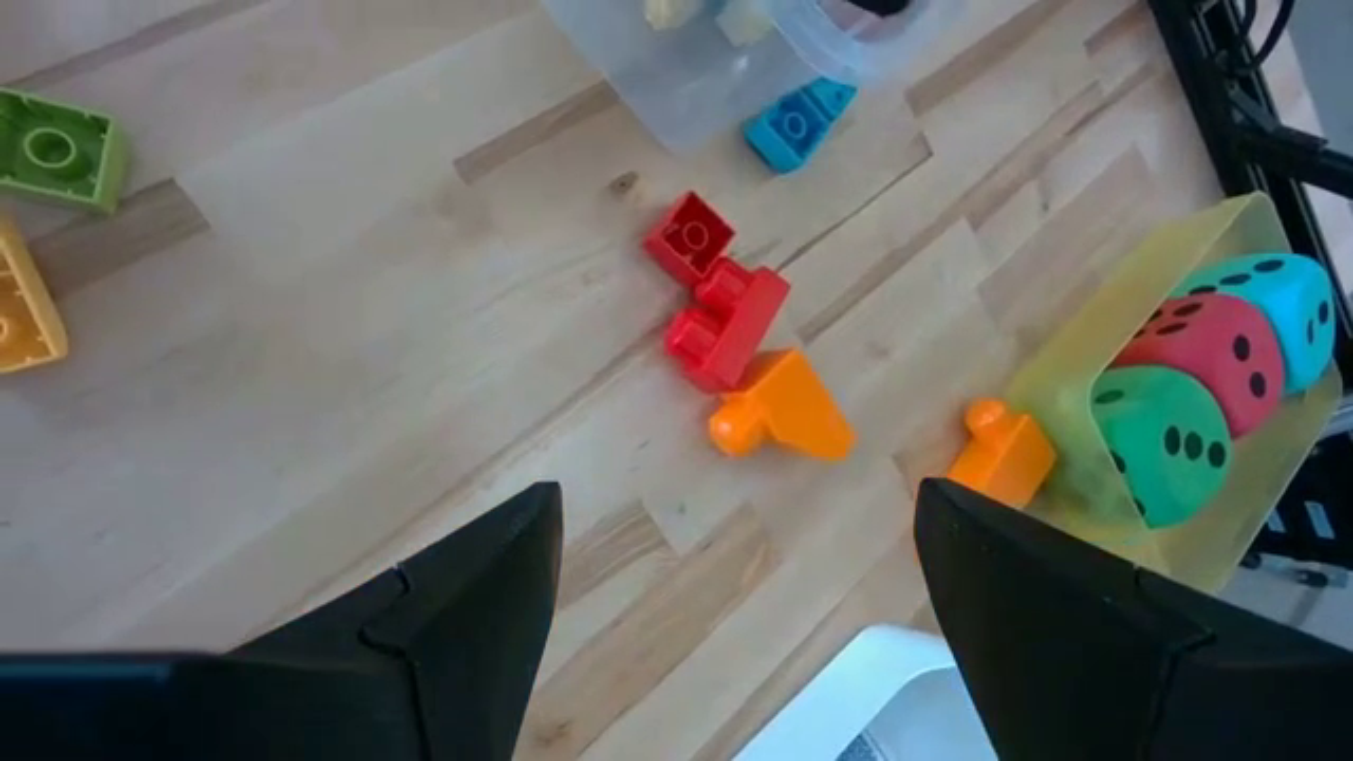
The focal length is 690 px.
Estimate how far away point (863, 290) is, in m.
0.406
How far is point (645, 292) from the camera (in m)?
0.346
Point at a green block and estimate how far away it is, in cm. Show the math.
Location: (64, 144)
Edges: (46, 200), (69, 106)
Size in pixels = √((69 - 46)² + (200 - 106)²) = 97 px
Actual size ≈ 3.4 cm
Depth = focal length · actual size / size in pixels = 690 · 3.4 / 97 = 24.2 cm
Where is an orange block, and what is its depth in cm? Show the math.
Location: (783, 409)
Edges: (780, 441), (783, 351)
Size in pixels = √((783 - 780)² + (441 - 351)²) = 90 px
Actual size ≈ 4.6 cm
Depth = focal length · actual size / size in pixels = 690 · 4.6 / 90 = 35.3 cm
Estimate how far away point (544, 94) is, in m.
0.325
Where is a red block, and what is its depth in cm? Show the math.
Location: (715, 330)
Edges: (691, 378), (749, 273)
Size in pixels = √((749 - 691)² + (378 - 273)²) = 120 px
Actual size ≈ 6.0 cm
Depth = focal length · actual size / size in pixels = 690 · 6.0 / 120 = 34.5 cm
